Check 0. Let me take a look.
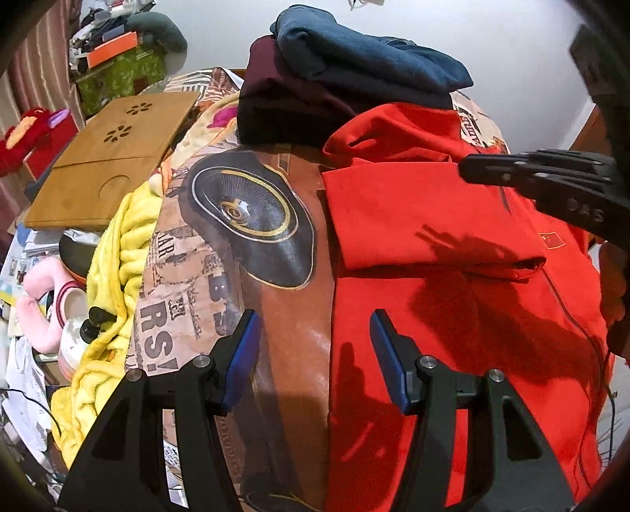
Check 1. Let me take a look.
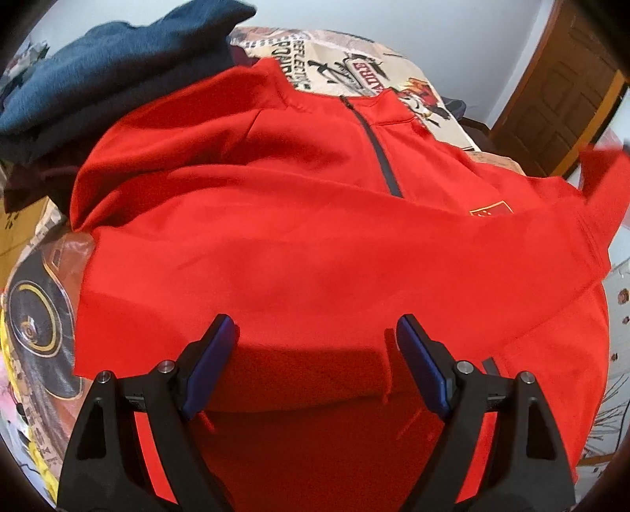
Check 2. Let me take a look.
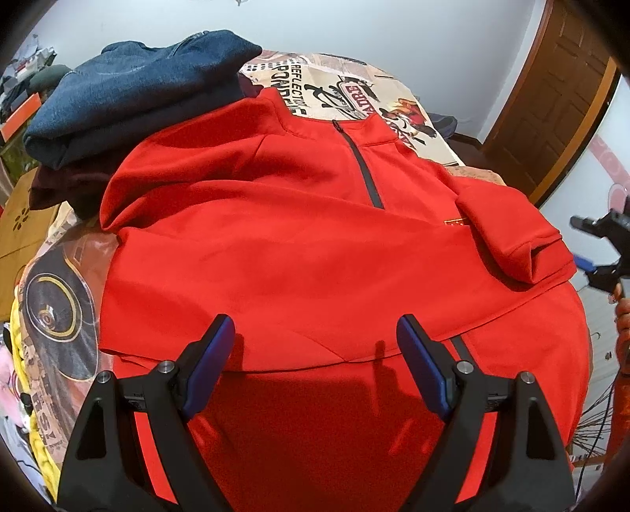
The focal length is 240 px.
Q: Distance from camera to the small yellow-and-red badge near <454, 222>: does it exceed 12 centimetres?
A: yep
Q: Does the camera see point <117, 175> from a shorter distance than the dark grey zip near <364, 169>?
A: yep
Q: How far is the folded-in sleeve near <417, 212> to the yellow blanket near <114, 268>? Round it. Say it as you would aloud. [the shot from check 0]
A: twenty-nine centimetres
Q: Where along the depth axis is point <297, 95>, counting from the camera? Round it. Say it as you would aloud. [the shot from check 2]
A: forty-three centimetres
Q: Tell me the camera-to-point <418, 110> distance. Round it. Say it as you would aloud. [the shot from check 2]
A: fifty-five centimetres
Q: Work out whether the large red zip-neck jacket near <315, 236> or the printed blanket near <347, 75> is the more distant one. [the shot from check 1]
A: the printed blanket
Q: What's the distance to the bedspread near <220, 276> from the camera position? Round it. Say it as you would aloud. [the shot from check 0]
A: sixteen centimetres
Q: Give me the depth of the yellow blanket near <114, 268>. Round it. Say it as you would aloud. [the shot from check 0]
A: seventeen centimetres
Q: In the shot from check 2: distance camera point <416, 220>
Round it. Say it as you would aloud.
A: twenty-four centimetres
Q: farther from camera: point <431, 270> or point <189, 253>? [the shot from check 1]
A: point <431, 270>
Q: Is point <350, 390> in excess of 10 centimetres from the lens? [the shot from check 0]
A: yep
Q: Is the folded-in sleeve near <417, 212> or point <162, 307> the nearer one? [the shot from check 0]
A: point <162, 307>
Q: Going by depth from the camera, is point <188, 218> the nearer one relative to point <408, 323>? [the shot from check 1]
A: nope
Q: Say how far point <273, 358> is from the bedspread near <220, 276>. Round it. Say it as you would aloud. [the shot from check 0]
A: seven centimetres
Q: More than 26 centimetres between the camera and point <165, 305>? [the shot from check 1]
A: nope
